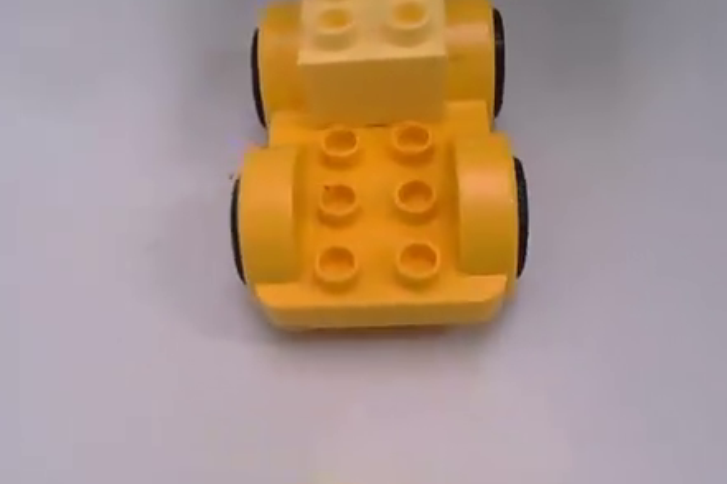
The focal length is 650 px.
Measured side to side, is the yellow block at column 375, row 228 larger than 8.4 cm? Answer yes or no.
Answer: no
